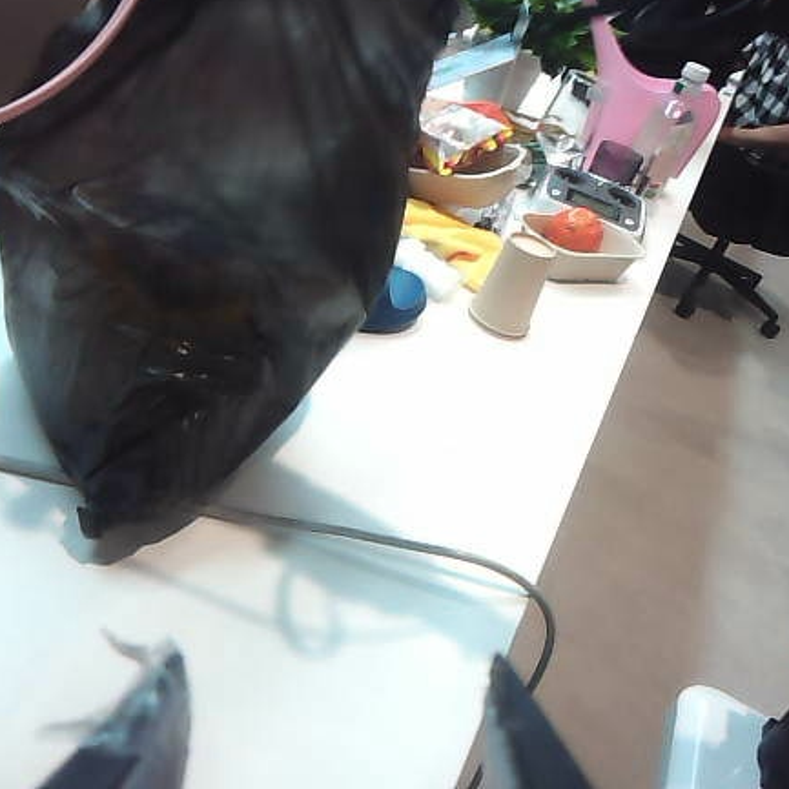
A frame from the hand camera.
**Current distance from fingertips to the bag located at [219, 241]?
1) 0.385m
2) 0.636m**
1

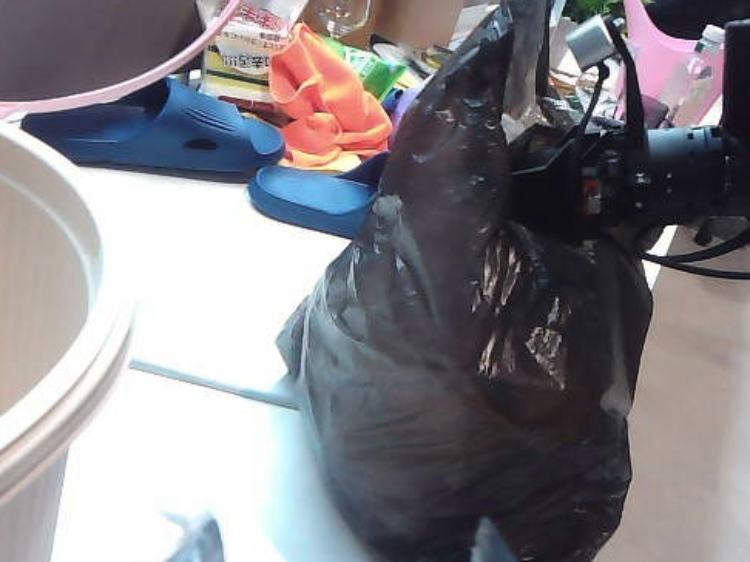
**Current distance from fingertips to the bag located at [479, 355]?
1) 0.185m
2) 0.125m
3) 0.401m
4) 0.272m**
4

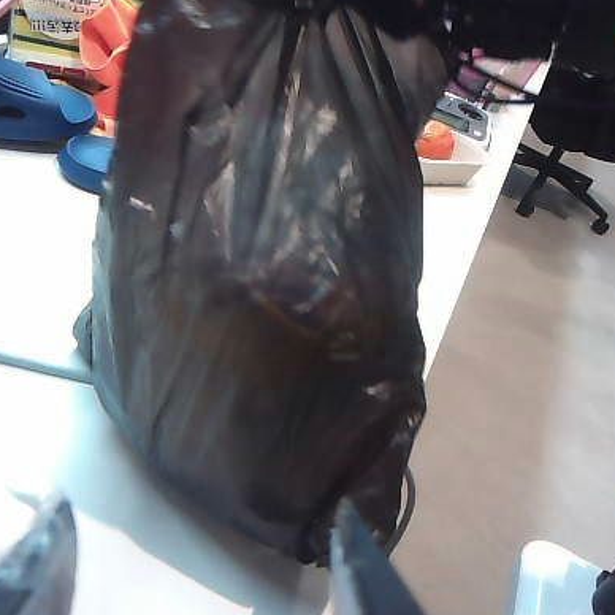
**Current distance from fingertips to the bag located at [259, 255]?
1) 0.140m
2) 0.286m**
2

